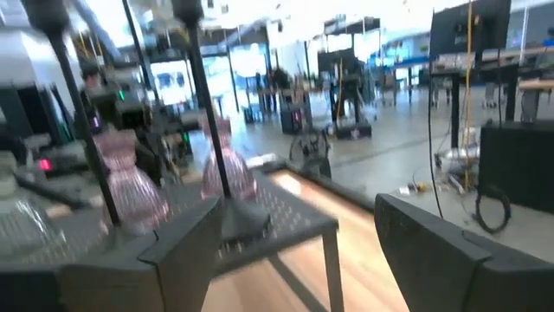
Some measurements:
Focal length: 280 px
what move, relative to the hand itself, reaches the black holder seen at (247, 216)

The black holder seen at (247, 216) is 0.03 m to the left, 0.08 m down and 0.12 m forward.

